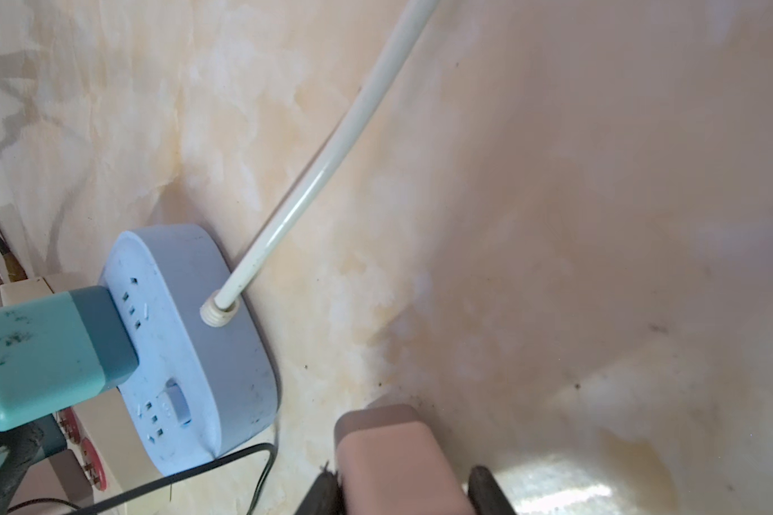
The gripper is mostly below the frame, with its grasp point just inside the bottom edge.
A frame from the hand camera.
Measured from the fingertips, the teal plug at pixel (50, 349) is 6.1 inches away.
